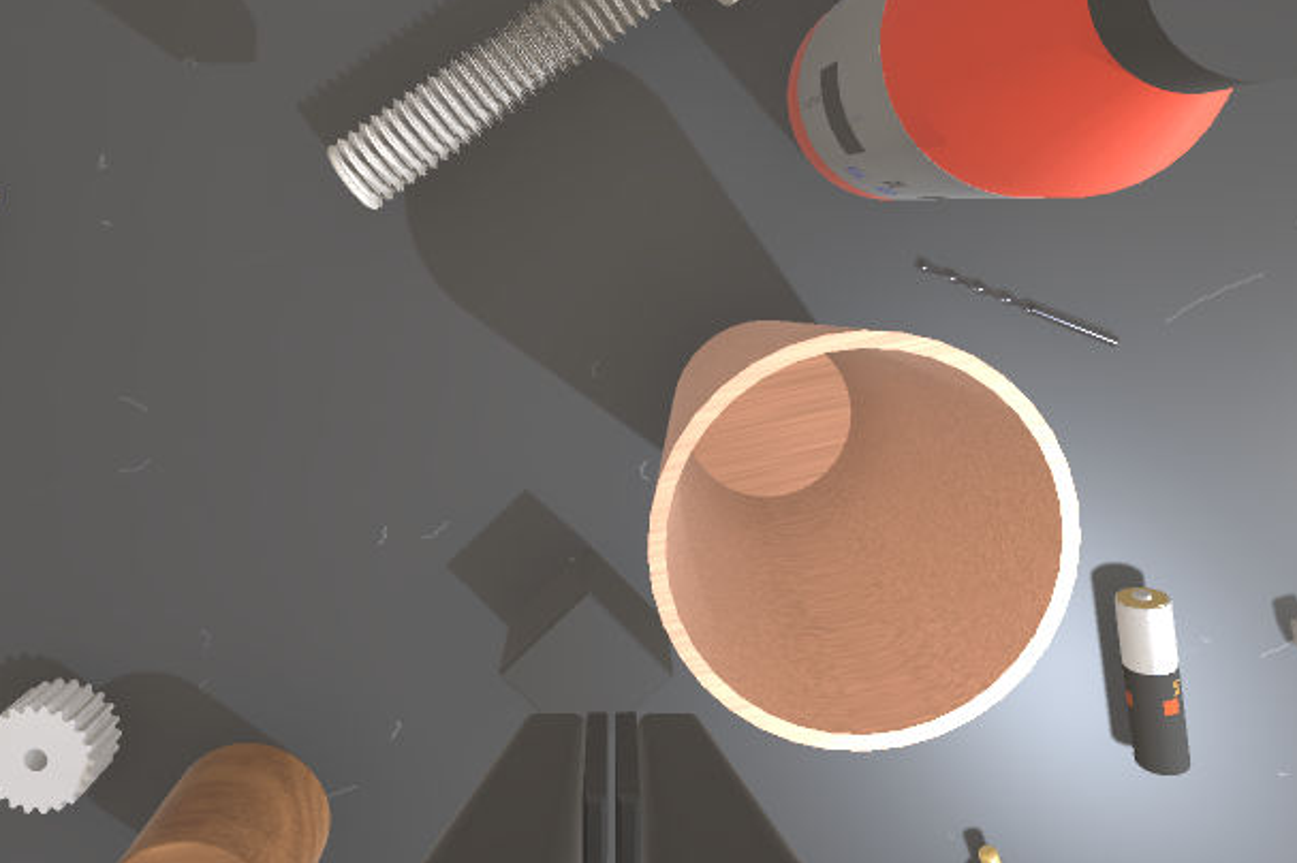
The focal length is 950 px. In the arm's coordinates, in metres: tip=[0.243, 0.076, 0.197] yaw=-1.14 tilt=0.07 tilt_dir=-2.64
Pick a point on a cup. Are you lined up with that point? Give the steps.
Cup: pixel (857, 532)
Spot straight below the gripper: (609, 413)
Offset right in the picture: about 0.061 m
Offset up in the picture: about -0.021 m
Picture right, in the arm's axes = (cos(yaw), sin(yaw)) = (cos(-1.14), sin(-1.14)) = (0.418, -0.909)
Picture up, in the arm's axes = (-sin(yaw), cos(yaw)) = (0.909, 0.418)
Move = offset right * picture right + offset up * picture up = 0.061 * (0.418, -0.909) + (-0.021) * (0.909, 0.418) = (0.006, -0.064) m
Goal = tip + move = (0.243, 0.076) + (0.006, -0.064) = (0.249, 0.012) m
Distance to move = sqrt(0.006^2 + (-0.064)^2) = 0.064 m
Lined up (within 0.02 m)? 0.064 >= 0.02, so no
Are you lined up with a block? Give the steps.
Block: pixel (586, 644)
Spot straight below the gripper: (609, 413)
Offset right in the picture: about -0.006 m
Offset up in the picture: about -0.052 m
Picture right, in the arm's axes = (cos(yaw), sin(yaw)) = (cos(-1.14), sin(-1.14)) = (0.418, -0.909)
Picture up, in the arm's axes = (-sin(yaw), cos(yaw)) = (0.909, 0.418)
Move = offset right * picture right + offset up * picture up = -0.006 * (0.418, -0.909) + (-0.052) * (0.909, 0.418) = (-0.050, -0.016) m
Goal = tip + move = (0.243, 0.076) + (-0.050, -0.016) = (0.193, 0.060) m
Distance to move = sqrt((-0.050)^2 + (-0.016)^2) = 0.052 m
Lined up (within 0.02 m)? 0.052 >= 0.02, so no
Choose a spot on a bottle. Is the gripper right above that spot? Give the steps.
Bottle: pixel (1092, 16)
Spot straight below the gripper: (609, 413)
Offset right in the picture: about 0.063 m
Offset up in the picture: about 0.083 m
Picture right, in the arm's axes = (cos(yaw), sin(yaw)) = (cos(-1.14), sin(-1.14)) = (0.418, -0.909)
Picture up, in the arm's axes = (-sin(yaw), cos(yaw)) = (0.909, 0.418)
Move = offset right * picture right + offset up * picture up = 0.063 * (0.418, -0.909) + 0.083 * (0.909, 0.418) = (0.102, -0.023) m
Goal = tip + move = (0.243, 0.076) + (0.102, -0.023) = (0.345, 0.053) m
Distance to move = sqrt(0.102^2 + (-0.023)^2) = 0.105 m
Lined up (within 0.02 m)? 0.105 >= 0.02, so no
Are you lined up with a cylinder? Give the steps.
Cylinder: pixel (236, 817)
Spot straight below the gripper: (609, 413)
Offset right in the picture: about -0.097 m
Offset up in the picture: about -0.098 m
Picture right, in the arm's axes = (cos(yaw), sin(yaw)) = (cos(-1.14), sin(-1.14)) = (0.418, -0.909)
Picture up, in the arm's axes = (-sin(yaw), cos(yaw)) = (0.909, 0.418)
Move = offset right * picture right + offset up * picture up = -0.097 * (0.418, -0.909) + (-0.098) * (0.909, 0.418) = (-0.130, 0.047) m
Goal = tip + move = (0.243, 0.076) + (-0.130, 0.047) = (0.113, 0.123) m
Distance to move = sqrt((-0.130)^2 + 0.047^2) = 0.138 m
Lined up (within 0.02 m)? 0.138 >= 0.02, so no
